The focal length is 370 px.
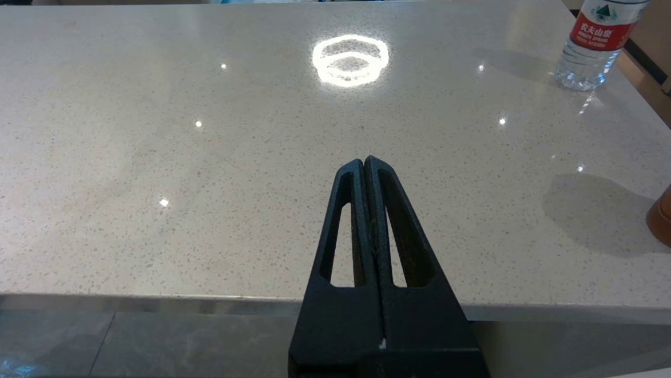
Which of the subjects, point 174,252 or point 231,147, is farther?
point 231,147

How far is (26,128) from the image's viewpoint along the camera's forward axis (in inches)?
18.80

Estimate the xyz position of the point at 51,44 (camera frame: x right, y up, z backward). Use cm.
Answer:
(-49.2, 24.9, -62.2)

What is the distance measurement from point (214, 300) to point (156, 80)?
1.245 feet

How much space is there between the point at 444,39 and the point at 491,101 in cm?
17.5

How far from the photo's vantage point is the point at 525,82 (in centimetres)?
52.2

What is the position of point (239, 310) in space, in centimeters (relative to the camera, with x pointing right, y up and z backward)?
(-8.8, -11.1, -33.2)

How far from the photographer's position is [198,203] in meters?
0.391

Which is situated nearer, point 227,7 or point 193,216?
point 193,216

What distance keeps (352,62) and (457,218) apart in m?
0.313

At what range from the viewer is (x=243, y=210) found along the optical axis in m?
0.384

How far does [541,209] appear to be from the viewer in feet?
1.241

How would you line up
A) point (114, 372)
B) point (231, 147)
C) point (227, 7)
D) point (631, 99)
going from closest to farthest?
point (231, 147)
point (631, 99)
point (227, 7)
point (114, 372)

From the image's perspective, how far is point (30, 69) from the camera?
57.2cm

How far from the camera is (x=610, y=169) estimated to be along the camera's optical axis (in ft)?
1.356

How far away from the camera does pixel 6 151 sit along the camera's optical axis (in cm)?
45.1

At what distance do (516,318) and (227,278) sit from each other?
10.36 inches

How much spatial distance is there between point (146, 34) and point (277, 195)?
459mm

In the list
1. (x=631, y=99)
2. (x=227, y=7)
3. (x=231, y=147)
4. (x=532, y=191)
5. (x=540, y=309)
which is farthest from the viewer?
(x=227, y=7)

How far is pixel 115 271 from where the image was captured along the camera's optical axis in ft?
1.123

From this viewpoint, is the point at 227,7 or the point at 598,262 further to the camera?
the point at 227,7

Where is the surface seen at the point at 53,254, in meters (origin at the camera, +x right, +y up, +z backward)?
(-0.278, -0.064, -0.355)

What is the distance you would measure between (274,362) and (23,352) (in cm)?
76.4
